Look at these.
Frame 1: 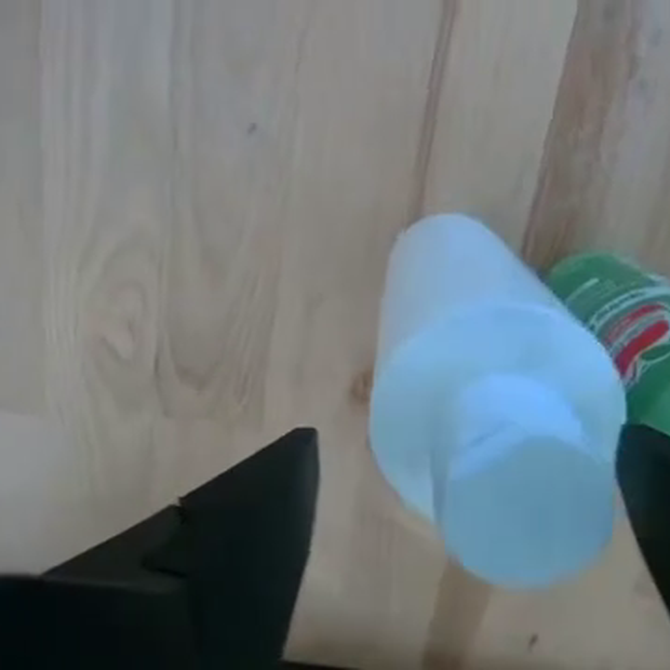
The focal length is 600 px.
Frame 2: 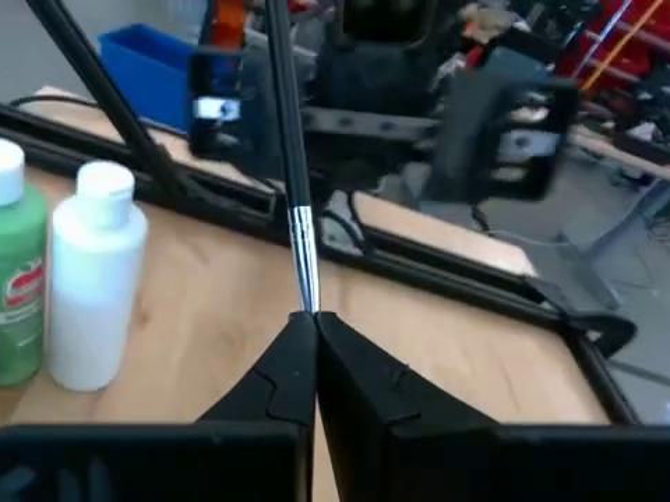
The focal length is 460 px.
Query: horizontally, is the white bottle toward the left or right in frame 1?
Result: right
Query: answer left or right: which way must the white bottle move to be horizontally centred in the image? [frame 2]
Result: right
